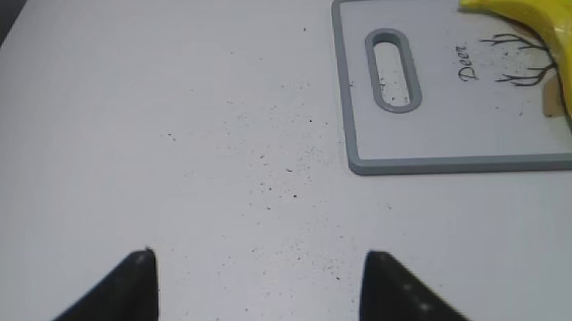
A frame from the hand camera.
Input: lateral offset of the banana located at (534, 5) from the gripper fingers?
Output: It's 250 millimeters to the right.
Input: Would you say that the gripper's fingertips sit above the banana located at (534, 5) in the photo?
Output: No.
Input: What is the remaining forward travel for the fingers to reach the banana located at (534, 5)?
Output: The banana located at (534, 5): 368 millimeters.
